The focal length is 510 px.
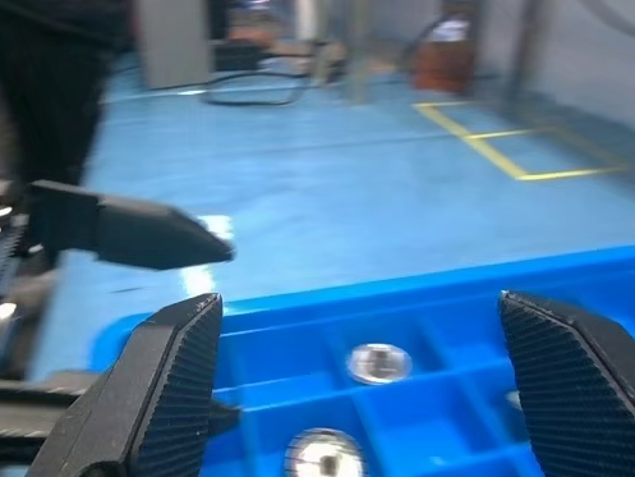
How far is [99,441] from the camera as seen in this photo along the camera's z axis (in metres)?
0.06

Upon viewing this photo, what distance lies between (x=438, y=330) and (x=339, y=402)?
89 millimetres

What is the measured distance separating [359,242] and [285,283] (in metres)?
0.09

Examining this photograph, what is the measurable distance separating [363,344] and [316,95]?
627 mm

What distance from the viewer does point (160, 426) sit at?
0.07 metres

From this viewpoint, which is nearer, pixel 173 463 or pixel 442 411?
pixel 173 463

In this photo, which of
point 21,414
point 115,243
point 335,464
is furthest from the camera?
point 335,464

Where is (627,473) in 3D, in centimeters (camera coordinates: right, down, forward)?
(4.1, 3.1, 6.6)

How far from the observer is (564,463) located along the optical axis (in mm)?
80

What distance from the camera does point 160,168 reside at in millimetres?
582

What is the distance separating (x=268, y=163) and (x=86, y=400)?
0.54m

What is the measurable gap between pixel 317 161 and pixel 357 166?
4.8cm

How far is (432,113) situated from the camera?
774 millimetres

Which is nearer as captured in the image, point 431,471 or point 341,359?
point 431,471

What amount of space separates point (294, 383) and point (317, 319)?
1.55 inches

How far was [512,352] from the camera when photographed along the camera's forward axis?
100mm

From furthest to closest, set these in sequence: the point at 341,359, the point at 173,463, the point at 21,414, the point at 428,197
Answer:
1. the point at 428,197
2. the point at 341,359
3. the point at 21,414
4. the point at 173,463

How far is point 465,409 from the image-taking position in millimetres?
250

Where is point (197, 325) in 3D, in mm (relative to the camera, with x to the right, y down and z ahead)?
(-21, 15, 86)

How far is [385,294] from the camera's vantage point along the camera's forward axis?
0.28m

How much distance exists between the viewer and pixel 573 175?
59.2cm

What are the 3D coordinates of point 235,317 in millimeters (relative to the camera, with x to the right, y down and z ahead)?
(-42, 40, 254)

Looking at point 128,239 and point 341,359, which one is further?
point 341,359
